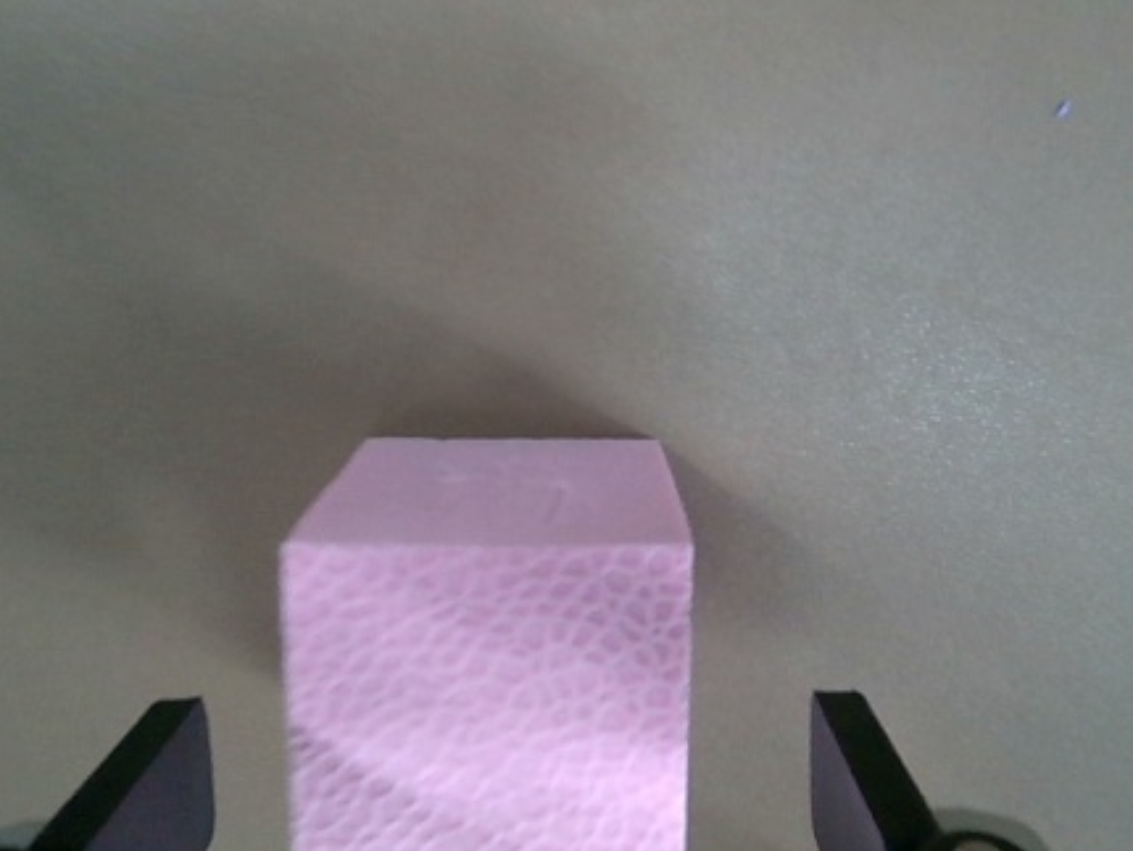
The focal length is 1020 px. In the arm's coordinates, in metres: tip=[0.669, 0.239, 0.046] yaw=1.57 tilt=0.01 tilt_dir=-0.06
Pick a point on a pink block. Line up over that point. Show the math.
Pink block: pixel (486, 594)
Going straight down, the gripper lands at: (511, 712)
Gap right in the image ≈ -0.002 m
Gap up in the image ≈ 0.026 m
Image right, in the arm's axes = (cos(yaw), sin(yaw)) = (cos(1.57), sin(1.57)) = (0.001, 1.000)
Image up, in the arm's axes = (-sin(yaw), cos(yaw)) = (-1.000, 0.001)
Move = gap right × image right + gap up × image up = -0.002 × (0.001, 1.000) + 0.026 × (-1.000, 0.001) = (-0.026, -0.002) m
New position = tip + move = (0.669, 0.239) + (-0.026, -0.002) = (0.643, 0.237) m
Length of the move = √((-0.026)² + (-0.002)²) = 0.026 m
Already lined up (within 0.02 m)? 0.026 ≥ 0.02, so no
